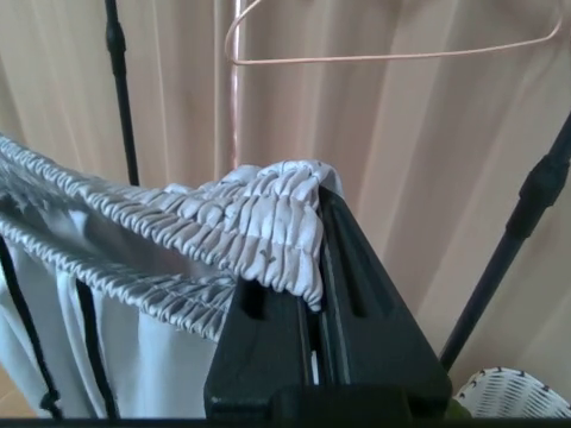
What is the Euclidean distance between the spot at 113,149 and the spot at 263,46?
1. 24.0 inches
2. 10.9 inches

1.

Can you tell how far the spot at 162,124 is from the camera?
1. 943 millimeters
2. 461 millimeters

1.

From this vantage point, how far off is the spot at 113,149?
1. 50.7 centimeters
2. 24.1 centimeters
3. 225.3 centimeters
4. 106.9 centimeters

4.

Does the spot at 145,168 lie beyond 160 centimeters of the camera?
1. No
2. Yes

1.

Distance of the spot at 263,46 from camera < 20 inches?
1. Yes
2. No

2.

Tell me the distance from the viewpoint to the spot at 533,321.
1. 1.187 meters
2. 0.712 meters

2.

